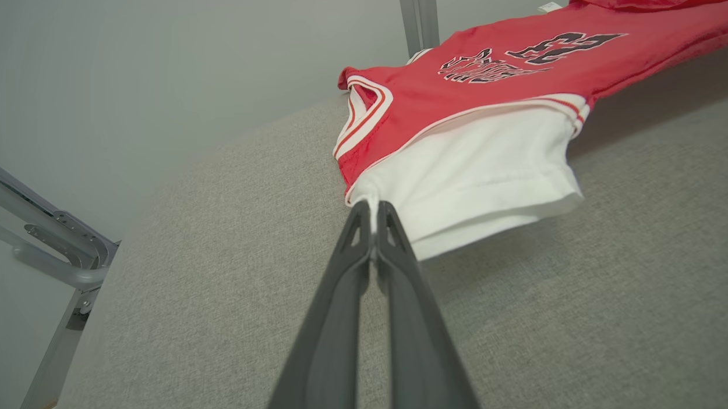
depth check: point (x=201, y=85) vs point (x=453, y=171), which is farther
Point (x=201, y=85)

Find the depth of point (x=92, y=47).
~507 millimeters

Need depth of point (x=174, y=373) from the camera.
~189 millimeters

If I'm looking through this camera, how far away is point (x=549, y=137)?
~140 millimeters

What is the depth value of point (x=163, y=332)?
~213 millimeters

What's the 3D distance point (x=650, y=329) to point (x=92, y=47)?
~843 millimeters

